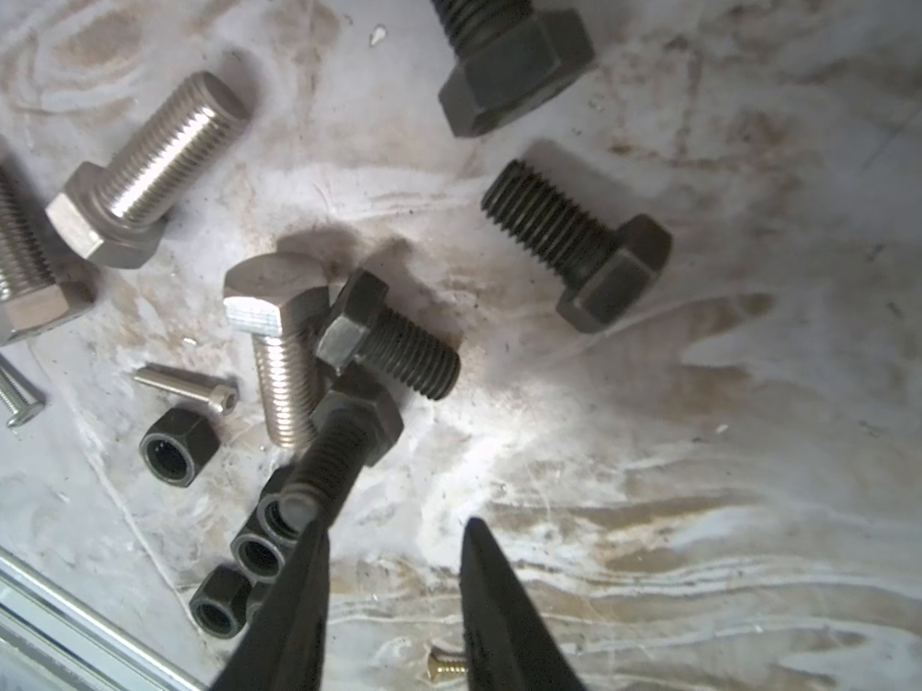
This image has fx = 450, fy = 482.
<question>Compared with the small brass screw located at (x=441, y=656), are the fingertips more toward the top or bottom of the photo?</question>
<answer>top</answer>
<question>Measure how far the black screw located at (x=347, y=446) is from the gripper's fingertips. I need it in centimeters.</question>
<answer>2.3</answer>
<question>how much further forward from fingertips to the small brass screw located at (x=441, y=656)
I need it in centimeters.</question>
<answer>2.6</answer>
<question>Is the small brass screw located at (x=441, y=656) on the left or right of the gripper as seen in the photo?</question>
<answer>right</answer>
